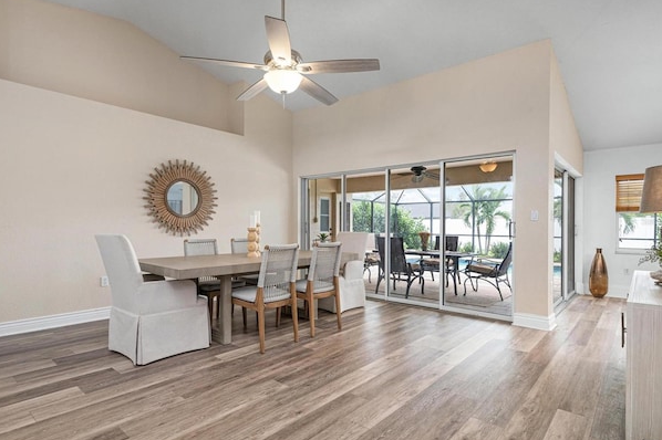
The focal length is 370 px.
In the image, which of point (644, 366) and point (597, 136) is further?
point (597, 136)

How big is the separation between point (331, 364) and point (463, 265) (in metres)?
2.77

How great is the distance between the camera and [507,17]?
12.0ft

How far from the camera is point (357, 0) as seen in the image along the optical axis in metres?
3.73

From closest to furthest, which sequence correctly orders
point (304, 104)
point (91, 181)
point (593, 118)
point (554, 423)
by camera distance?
point (554, 423)
point (91, 181)
point (593, 118)
point (304, 104)

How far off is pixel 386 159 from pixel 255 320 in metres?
2.82

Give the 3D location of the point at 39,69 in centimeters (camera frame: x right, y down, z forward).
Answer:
(-324, -168, 407)

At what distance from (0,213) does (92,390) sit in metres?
2.37

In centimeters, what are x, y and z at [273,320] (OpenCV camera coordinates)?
(-65, 114, 420)

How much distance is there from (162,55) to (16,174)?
8.08ft

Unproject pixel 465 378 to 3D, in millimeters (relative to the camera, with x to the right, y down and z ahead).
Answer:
(954, 1128, 2638)

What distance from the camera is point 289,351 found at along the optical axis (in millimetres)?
3170

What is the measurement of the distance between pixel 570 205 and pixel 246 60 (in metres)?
5.26

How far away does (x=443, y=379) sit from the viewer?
261 cm

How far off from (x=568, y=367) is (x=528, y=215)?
5.59 ft

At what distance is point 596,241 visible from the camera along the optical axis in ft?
18.9

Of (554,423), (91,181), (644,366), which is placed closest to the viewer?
(644,366)

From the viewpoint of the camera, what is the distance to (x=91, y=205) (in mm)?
4197

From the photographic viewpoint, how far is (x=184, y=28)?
15.4 feet

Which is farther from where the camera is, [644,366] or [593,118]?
[593,118]

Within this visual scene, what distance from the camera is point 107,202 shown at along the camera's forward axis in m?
4.33

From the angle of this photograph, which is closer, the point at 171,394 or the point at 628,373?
the point at 628,373

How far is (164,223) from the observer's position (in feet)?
15.8
